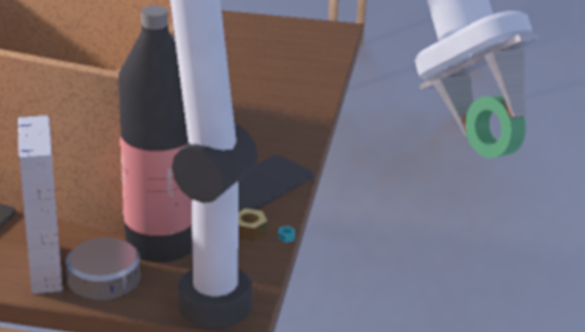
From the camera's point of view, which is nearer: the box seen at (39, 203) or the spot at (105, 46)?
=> the box seen at (39, 203)
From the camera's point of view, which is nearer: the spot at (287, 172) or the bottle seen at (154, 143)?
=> the bottle seen at (154, 143)
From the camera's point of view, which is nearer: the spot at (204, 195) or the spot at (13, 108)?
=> the spot at (204, 195)
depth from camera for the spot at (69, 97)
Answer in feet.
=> 4.5 ft
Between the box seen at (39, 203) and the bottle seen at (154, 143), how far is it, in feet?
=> 0.5 ft
